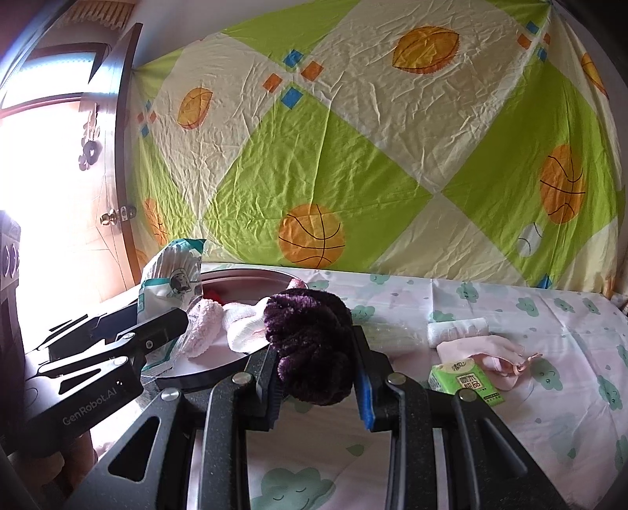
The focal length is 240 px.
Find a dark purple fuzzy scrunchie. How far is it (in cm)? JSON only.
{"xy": [310, 341], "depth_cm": 8.7}
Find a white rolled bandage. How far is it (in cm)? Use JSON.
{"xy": [457, 332], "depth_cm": 24.2}
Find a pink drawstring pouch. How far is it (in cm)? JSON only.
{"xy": [479, 355], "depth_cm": 19.3}
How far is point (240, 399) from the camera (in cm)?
6.8
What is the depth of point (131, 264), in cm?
73.7
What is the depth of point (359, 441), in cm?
15.6
